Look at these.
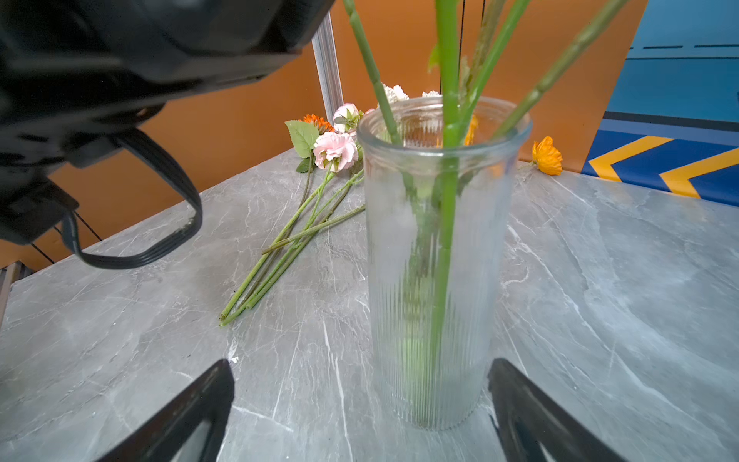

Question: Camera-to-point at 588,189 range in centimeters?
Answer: 37.9 centimetres

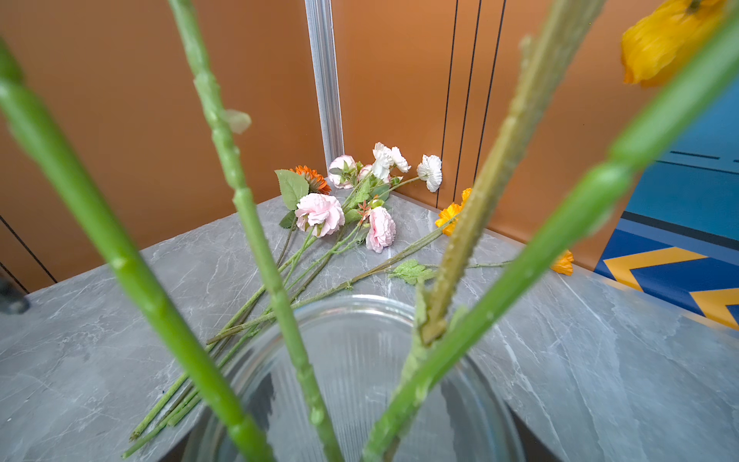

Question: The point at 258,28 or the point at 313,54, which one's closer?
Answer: The point at 258,28

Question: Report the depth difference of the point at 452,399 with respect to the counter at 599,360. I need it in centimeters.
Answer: -19.1 centimetres

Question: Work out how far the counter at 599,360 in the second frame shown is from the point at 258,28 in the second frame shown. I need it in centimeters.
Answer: 74.1 centimetres

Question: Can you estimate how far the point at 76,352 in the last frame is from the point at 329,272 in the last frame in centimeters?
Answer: 31.4 centimetres

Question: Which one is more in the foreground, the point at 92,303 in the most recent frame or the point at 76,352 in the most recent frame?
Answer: The point at 76,352 in the most recent frame

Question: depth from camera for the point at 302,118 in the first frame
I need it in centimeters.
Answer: 73.8 centimetres

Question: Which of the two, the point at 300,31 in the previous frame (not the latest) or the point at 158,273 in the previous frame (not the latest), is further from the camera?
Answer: The point at 158,273 in the previous frame (not the latest)

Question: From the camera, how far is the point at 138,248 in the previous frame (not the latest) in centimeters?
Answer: 42.7 centimetres

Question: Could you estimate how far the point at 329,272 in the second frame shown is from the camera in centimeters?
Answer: 39.6 centimetres

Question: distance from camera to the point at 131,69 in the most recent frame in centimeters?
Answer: 44.0 centimetres

